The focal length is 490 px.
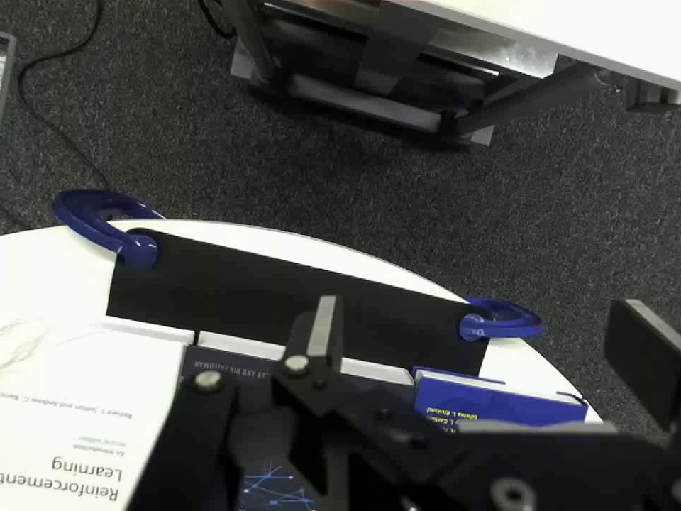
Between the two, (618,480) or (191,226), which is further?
(191,226)

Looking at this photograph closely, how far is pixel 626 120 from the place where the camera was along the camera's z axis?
4.073ft

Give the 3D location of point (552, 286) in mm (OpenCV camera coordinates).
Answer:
(581, 84, 1286)

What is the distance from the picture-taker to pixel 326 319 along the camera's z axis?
0.138 metres

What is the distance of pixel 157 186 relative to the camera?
1185 millimetres

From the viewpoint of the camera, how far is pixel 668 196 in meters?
1.281

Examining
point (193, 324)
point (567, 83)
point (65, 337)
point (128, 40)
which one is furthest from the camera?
point (128, 40)

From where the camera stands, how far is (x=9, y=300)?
0.478 metres

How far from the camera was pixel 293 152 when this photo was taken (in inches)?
46.97

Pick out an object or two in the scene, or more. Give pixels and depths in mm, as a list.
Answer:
- dark book [278,490]: 460 mm
- black board [271,290]: 483 mm
- white book [58,419]: 455 mm
- blue book [497,402]: 471 mm
- round white table [52,270]: 476 mm

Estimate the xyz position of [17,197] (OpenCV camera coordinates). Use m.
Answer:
(-0.737, -0.133, 1.174)

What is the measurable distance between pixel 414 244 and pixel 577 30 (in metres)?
0.830

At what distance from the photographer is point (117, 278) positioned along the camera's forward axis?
0.478m

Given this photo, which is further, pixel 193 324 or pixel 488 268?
pixel 488 268

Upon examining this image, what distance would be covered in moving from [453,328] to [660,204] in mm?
1120

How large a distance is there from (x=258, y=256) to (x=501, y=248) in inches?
36.79

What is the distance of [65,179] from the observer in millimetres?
1174

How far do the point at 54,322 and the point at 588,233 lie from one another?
4.096 ft
